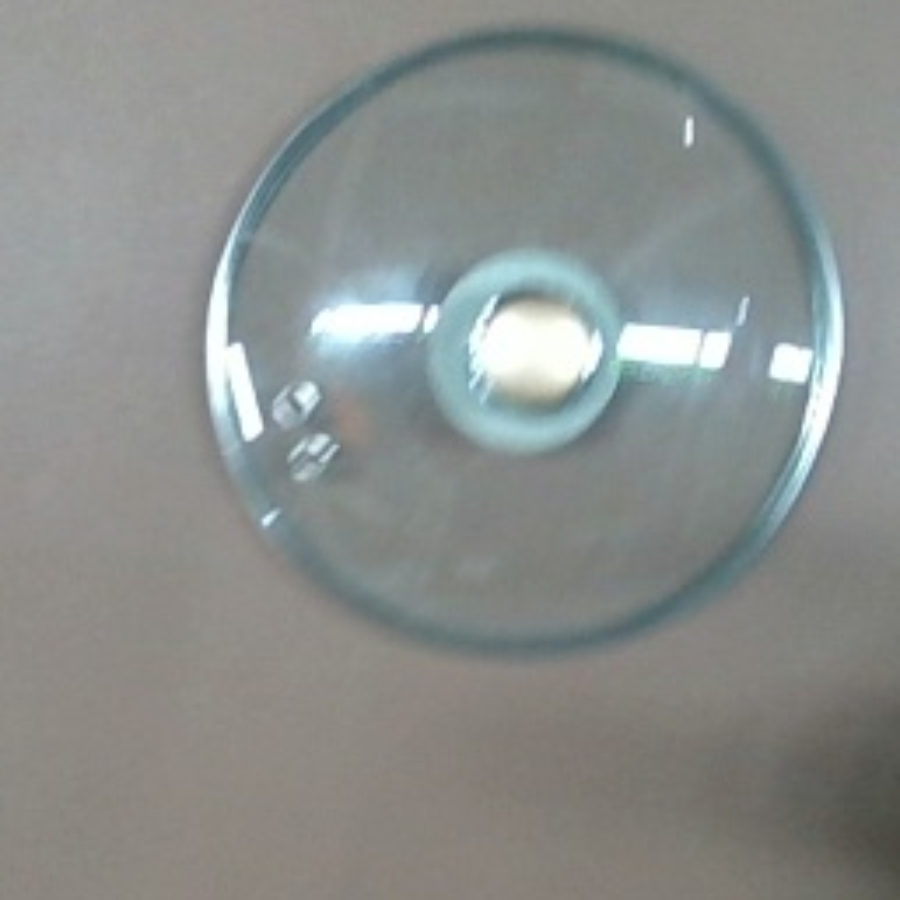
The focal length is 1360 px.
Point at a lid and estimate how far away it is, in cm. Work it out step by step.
Pixel: (530, 316)
Edge pixels: (208, 339), (838, 339)
Size in pixels = 838 - 208 = 630 px
Real size: about 24.4 cm
Distance from the camera = focal length * real size / size in pixels = 1360 * 24.4 / 630 = 52.7 cm
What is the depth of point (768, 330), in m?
0.522
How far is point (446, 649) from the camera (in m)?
0.544
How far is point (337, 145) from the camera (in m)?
0.523
